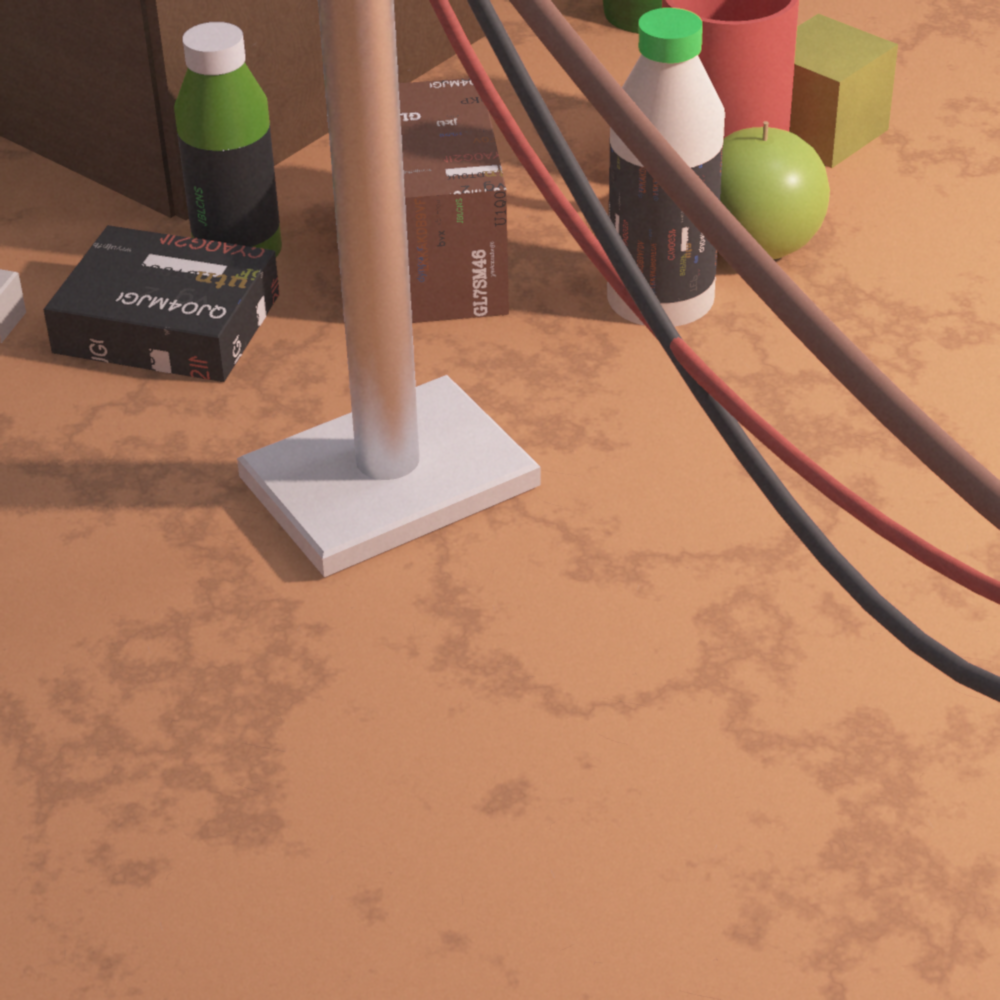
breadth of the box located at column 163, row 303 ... 104 millimetres
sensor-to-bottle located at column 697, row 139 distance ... 1035 millimetres
